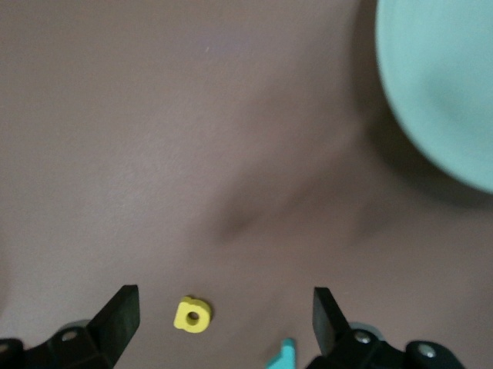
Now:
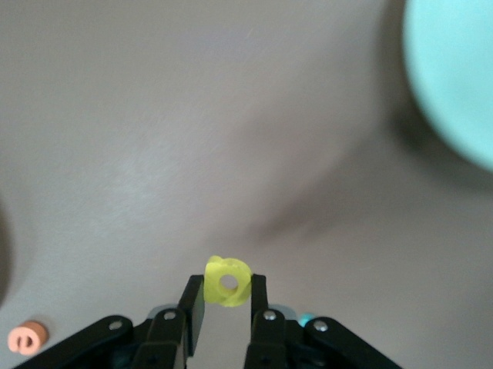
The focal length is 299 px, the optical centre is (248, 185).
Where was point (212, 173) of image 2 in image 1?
[177, 201]
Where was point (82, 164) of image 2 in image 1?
[46, 196]
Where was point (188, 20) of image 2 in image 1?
[139, 42]
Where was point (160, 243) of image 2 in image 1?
[130, 272]
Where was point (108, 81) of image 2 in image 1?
[63, 111]
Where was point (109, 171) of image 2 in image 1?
[74, 201]
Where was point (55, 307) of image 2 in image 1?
[34, 336]
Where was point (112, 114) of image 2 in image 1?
[70, 144]
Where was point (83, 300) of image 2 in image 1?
[60, 328]
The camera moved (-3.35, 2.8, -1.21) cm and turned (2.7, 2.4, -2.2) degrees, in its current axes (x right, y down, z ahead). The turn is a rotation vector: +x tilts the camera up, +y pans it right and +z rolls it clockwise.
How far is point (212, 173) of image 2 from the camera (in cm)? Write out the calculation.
In image 1: (177, 201)
Lens distortion: small
Without the rotation = (177, 201) rotated by (-2.7, -2.4, 2.2) degrees = (163, 212)
Shift in x = 163 - 212 = -49 px
Pixels from centre = 163 - 248 = -85 px
Depth = (focal length * move right - pixels from centre * move ahead) / shift = (299 * (-3.35) - (-85) * (-1.21)) / (-49) = (-1001.65 - 102.85) / (-49) = -1104.5 / (-49) = 22.5 cm
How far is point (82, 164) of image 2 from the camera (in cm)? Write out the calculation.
In image 1: (46, 196)
Lens distortion: small
Without the rotation = (46, 196) rotated by (-2.7, -2.4, 2.2) degrees = (26, 202)
Shift in x = 26 - 82 = -56 px
Pixels from centre = 26 - 248 = -222 px
Depth = (focal length * move right - pixels from centre * move ahead) / shift = (299 * (-3.35) - (-222) * (-1.21)) / (-56) = (-1001.65 - 268.62) / (-56) = -1270.27 / (-56) = 22.7 cm
